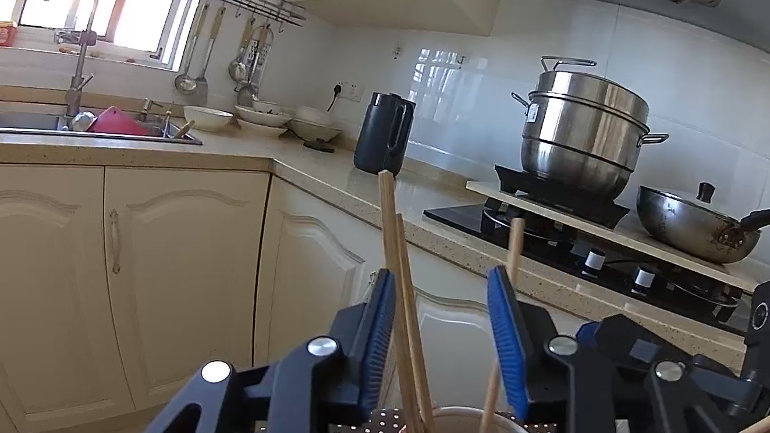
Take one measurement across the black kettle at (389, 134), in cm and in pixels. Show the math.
Physical size ≈ 14.0 cm
Edge pixels: (361, 127), (408, 140)
Size in the image = √((408 - 361)² + (140 - 127)²) = 49 px
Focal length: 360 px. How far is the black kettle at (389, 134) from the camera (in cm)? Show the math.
Depth = focal length · physical size / size in the image = 360 · 14.0 / 49 = 102.9 cm
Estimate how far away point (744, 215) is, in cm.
77.6
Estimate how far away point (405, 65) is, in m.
1.366
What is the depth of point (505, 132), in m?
1.177
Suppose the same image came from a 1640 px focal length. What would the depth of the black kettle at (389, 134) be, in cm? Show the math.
Depth = focal length · physical size / size in the image = 1640 · 14.0 / 49 = 468.6 cm
